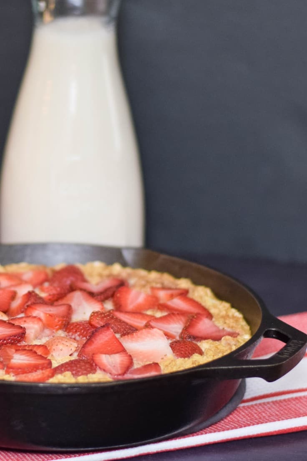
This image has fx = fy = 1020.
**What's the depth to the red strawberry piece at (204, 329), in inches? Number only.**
28.3

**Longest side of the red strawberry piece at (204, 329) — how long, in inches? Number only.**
1.5

